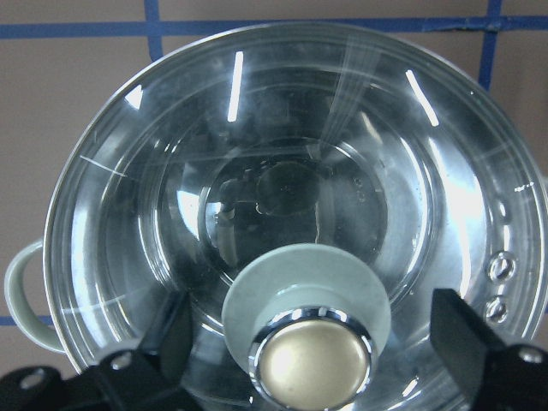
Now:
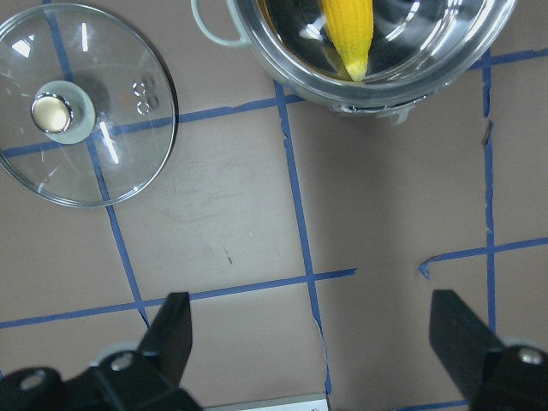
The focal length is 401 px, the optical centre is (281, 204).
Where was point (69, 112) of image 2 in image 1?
out of view
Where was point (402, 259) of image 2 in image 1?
out of view
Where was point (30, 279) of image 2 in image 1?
out of view
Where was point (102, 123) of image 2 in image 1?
out of view
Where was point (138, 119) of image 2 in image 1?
out of view
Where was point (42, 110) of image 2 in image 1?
out of view
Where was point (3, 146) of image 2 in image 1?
out of view
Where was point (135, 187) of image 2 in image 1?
out of view
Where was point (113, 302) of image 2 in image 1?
out of view
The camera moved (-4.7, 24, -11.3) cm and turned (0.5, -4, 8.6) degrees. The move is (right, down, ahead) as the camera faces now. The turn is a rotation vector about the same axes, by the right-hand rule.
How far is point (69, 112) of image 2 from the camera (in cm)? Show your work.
In image 1: out of view, so can't triangulate
Depth by eye ≈ 42.9 cm
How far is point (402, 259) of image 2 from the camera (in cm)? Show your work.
In image 1: out of view, so can't triangulate
Depth by eye ≈ 53.2 cm
